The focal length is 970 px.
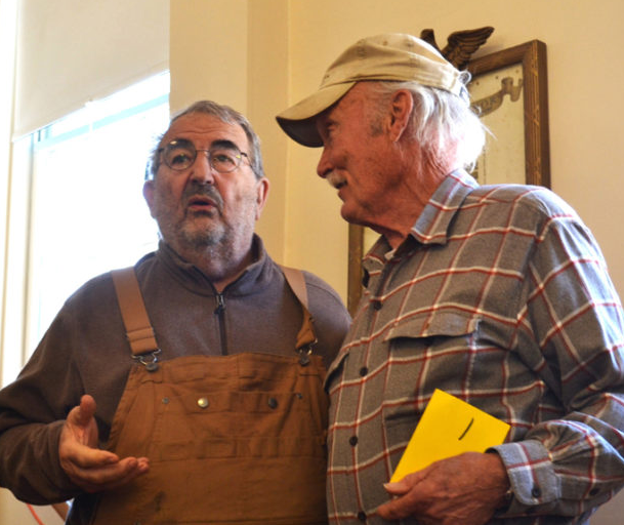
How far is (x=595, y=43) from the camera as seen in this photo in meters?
2.35

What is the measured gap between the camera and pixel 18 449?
1.94 m

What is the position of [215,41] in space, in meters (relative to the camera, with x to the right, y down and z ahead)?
(-0.33, -0.75, 3.28)

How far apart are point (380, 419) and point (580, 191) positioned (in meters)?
0.99

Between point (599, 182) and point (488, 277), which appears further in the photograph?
point (599, 182)

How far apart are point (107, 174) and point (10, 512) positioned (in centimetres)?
154

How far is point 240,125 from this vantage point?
234 centimetres

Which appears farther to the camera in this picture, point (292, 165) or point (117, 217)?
point (117, 217)

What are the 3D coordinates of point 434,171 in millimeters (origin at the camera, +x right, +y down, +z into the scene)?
(235, -173, 1851)

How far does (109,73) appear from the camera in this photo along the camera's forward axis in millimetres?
4180

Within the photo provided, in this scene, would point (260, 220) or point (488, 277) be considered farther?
point (260, 220)

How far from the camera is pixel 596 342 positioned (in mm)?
1449

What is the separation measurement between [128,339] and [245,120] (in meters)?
0.66

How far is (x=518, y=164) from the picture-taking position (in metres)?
2.46

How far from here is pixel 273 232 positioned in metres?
3.15

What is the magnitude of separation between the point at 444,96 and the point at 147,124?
94.2 inches

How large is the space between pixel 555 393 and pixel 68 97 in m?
3.37

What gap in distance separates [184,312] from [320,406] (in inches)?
14.1

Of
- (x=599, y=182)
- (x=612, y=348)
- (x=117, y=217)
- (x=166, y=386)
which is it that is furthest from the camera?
(x=117, y=217)

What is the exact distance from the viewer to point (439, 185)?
1832 millimetres

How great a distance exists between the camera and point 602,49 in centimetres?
233

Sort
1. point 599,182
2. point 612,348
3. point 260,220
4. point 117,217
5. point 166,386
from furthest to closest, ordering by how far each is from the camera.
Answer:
point 117,217 > point 260,220 > point 599,182 > point 166,386 > point 612,348

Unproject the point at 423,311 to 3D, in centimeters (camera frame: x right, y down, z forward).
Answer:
(19, 8, 162)
